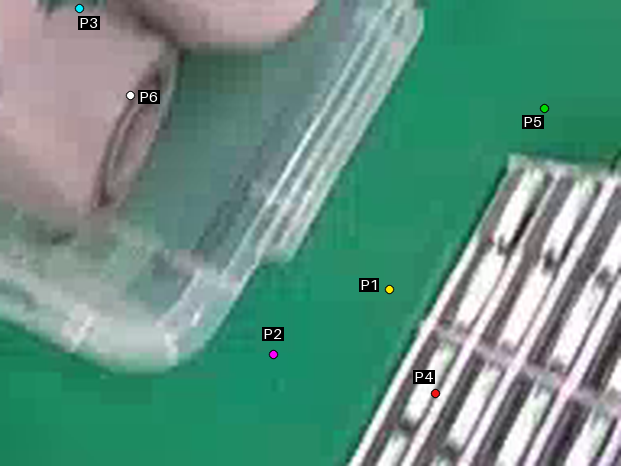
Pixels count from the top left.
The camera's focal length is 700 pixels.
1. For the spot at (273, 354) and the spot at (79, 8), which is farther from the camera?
The spot at (273, 354).
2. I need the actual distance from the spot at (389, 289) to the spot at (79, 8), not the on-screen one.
35.4 centimetres.
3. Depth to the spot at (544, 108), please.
64.1 centimetres.
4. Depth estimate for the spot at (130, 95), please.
28.4 centimetres.
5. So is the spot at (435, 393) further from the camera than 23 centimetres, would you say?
Yes.
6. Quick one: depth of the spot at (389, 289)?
57.1 centimetres.
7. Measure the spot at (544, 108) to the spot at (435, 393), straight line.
27.2 centimetres.
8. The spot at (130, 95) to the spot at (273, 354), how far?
27.2 centimetres.
